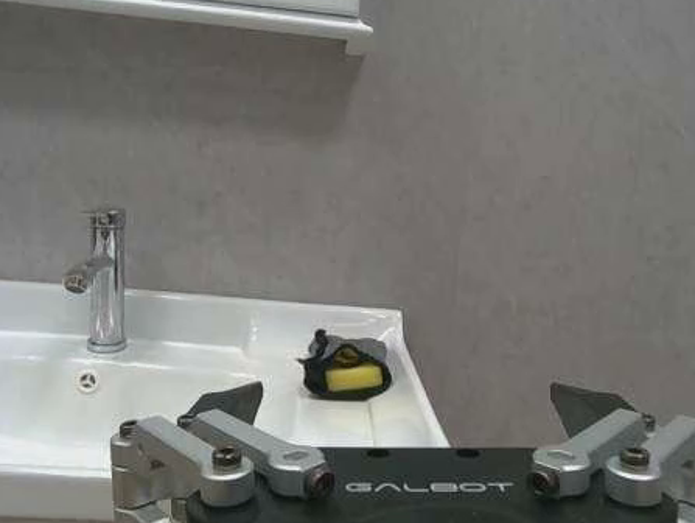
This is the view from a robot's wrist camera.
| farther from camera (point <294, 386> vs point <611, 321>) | point <611, 321> |
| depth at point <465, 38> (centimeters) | 84 |
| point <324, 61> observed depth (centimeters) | 84 |
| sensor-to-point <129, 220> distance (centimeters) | 86 |
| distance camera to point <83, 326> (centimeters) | 84 |
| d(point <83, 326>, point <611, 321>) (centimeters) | 77 |
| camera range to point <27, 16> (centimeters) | 82 |
